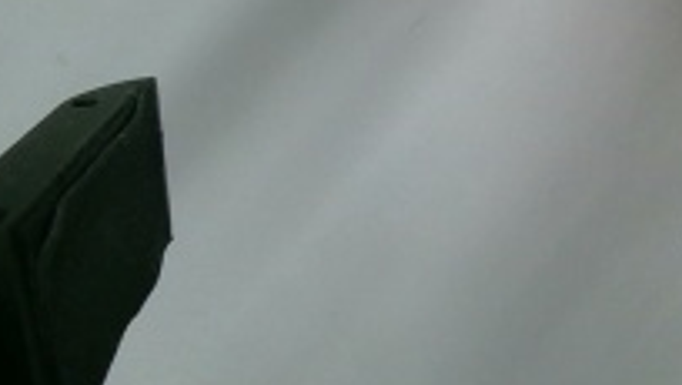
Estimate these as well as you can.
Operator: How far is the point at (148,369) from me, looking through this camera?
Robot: 23.9cm.
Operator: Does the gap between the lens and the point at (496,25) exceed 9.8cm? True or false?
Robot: True.
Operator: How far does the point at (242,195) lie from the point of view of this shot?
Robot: 23.4cm.
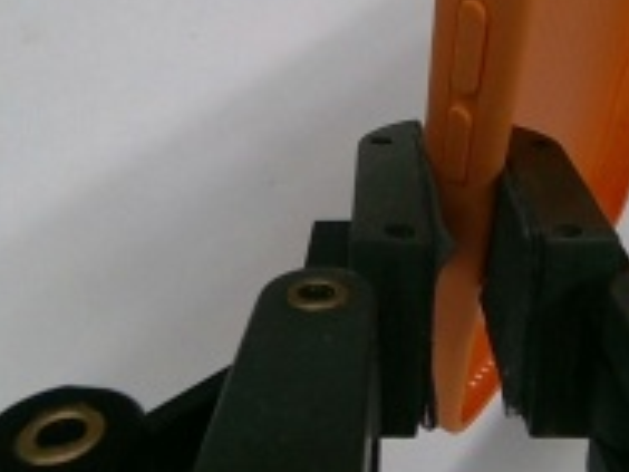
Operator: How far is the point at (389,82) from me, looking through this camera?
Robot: 24.9cm.
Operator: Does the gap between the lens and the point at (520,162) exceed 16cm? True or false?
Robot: False.
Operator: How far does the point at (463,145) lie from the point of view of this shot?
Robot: 8.8cm.
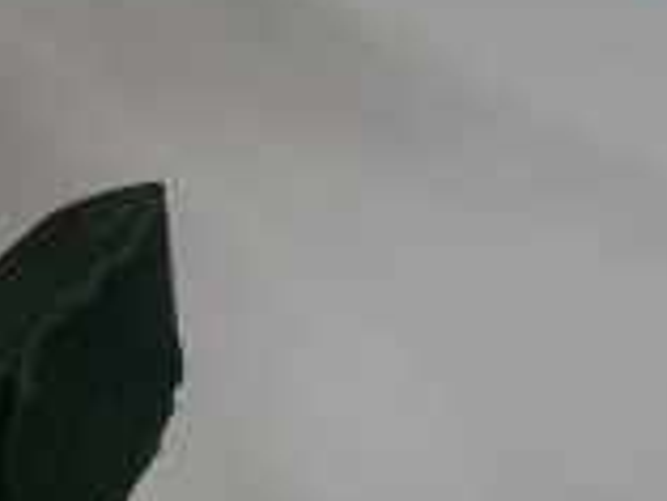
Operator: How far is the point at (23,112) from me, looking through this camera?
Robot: 34.7cm.
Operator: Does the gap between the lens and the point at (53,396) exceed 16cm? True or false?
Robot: False.
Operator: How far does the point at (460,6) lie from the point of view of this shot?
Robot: 42.8cm.
